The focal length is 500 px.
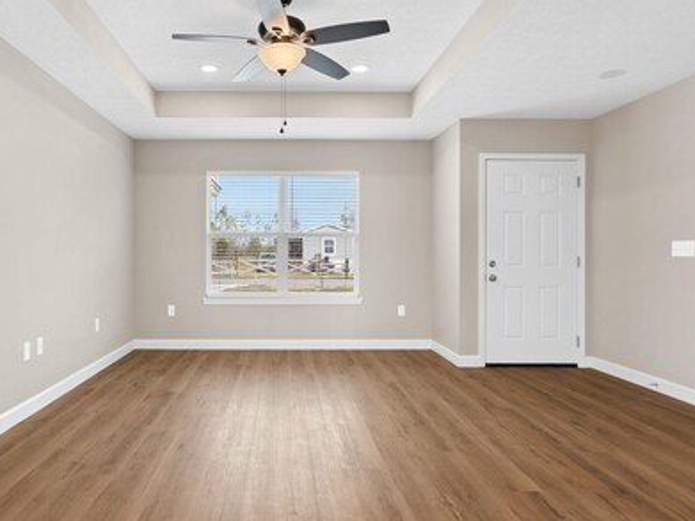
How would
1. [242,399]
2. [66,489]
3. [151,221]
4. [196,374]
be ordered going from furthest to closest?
[151,221], [196,374], [242,399], [66,489]

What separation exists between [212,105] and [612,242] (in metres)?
4.18

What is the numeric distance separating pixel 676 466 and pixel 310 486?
79.5 inches

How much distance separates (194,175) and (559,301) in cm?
428

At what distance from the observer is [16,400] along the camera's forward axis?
3209mm

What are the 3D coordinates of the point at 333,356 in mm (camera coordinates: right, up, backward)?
(-199, -1079, -5744)

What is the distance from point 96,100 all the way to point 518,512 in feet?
14.3

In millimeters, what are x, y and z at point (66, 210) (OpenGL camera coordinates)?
(-2372, 421, -3941)

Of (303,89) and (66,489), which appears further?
(303,89)

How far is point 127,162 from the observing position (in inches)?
217

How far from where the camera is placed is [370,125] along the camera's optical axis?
5.45 metres

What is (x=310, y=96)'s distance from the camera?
510cm

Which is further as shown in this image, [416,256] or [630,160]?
[416,256]

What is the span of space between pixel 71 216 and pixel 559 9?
3.85 meters

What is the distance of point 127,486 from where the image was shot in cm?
240

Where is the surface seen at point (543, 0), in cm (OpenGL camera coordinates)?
(105, 143, -290)

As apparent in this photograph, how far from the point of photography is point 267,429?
10.8 ft

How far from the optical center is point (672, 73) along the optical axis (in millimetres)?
4236

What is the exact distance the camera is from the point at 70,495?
2273mm

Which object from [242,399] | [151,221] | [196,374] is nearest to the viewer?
[242,399]

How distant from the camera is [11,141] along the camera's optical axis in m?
3.07

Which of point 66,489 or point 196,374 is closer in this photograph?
point 66,489

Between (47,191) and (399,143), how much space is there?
405cm
